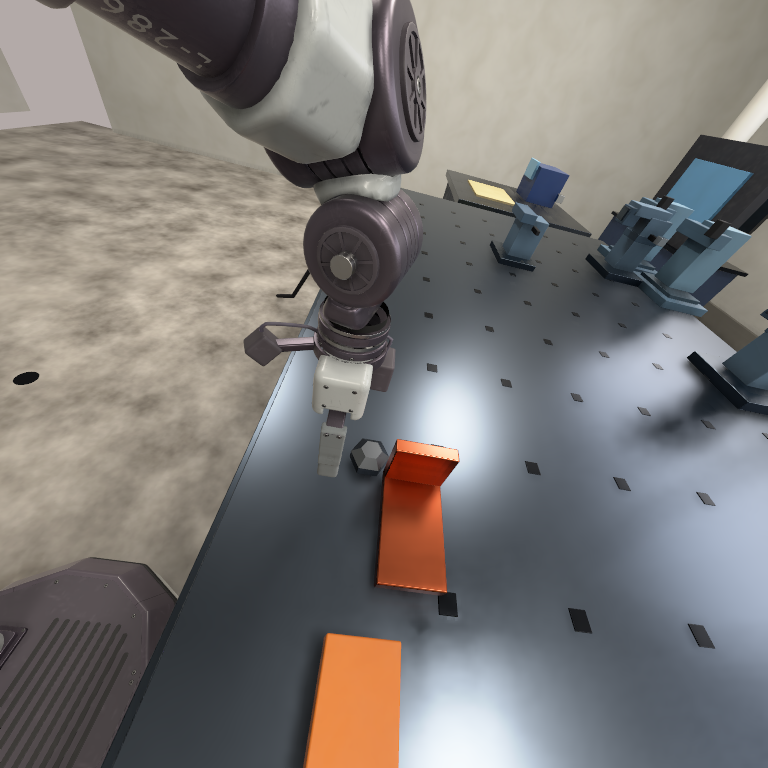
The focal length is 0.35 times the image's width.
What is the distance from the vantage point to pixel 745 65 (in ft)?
10.323

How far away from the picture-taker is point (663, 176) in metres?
3.852

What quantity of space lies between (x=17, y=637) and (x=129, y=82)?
557.8 cm

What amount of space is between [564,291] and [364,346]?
107.5 centimetres

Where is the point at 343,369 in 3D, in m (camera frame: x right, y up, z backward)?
(-0.034, 0.012, -0.248)

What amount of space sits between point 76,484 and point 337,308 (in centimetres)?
144.7

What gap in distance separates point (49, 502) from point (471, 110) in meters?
4.952

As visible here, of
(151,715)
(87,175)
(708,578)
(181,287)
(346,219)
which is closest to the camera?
(346,219)

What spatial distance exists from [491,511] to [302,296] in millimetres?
2111

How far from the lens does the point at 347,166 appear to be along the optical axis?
0.552 ft

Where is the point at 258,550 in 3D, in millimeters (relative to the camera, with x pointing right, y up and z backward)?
(-140, -185, -331)

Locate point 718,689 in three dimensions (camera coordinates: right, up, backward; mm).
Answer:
(372, -339, -331)

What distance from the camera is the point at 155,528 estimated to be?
1.039 meters

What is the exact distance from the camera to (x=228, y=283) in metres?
2.129

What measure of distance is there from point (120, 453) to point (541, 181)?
3007mm

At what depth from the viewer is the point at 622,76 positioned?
3.263 metres

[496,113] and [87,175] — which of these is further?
[496,113]

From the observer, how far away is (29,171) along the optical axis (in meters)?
2.679

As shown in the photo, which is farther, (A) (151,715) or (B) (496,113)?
(B) (496,113)

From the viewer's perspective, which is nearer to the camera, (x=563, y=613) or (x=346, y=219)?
(x=346, y=219)

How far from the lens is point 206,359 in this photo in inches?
63.28

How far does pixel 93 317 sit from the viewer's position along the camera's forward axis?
1647 millimetres

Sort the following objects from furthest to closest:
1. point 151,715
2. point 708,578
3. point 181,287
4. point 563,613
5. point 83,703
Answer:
point 181,287 > point 83,703 > point 708,578 > point 563,613 > point 151,715
